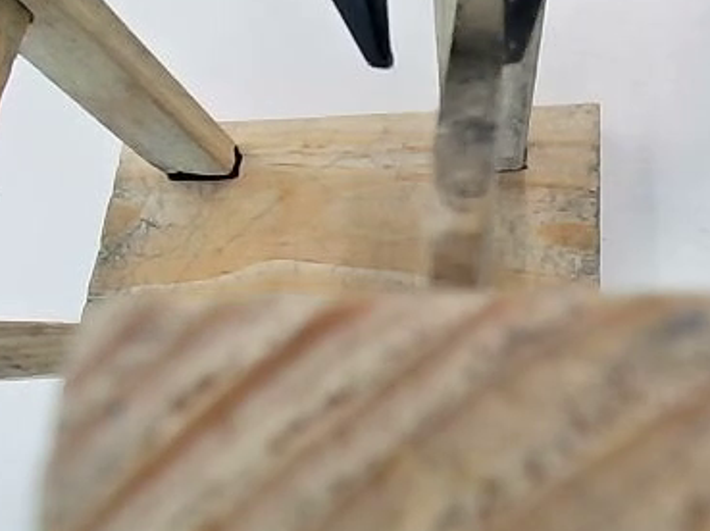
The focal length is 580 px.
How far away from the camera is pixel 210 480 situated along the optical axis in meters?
0.051

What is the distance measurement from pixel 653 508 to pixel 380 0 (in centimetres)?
8.6

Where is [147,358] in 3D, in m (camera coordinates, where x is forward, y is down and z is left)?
(0.063, 0.009, 0.020)

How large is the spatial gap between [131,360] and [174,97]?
0.535 ft

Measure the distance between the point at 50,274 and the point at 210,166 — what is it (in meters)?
0.120

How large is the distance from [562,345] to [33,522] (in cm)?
28.2

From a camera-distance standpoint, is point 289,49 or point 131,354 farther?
point 289,49

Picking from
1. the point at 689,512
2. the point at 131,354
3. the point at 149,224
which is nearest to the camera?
the point at 689,512

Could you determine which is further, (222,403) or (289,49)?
(289,49)

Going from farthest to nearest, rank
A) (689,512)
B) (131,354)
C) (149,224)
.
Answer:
(149,224), (131,354), (689,512)

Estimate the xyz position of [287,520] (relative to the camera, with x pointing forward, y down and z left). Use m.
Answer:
(0.049, 0.021, 0.005)

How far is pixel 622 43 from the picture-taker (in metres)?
0.249

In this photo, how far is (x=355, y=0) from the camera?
98mm

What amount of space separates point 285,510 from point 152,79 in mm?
178

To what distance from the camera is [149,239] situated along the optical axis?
24.2cm

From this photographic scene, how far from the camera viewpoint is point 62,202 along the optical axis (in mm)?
315

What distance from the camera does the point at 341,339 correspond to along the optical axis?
0.065 metres

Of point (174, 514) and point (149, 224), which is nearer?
point (174, 514)

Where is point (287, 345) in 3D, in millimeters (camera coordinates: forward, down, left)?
(63, 8, 7)

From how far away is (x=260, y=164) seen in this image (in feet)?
0.774

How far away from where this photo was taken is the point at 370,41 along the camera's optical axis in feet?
0.333

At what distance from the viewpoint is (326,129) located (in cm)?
23.3

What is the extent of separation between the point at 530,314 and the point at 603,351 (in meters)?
0.011
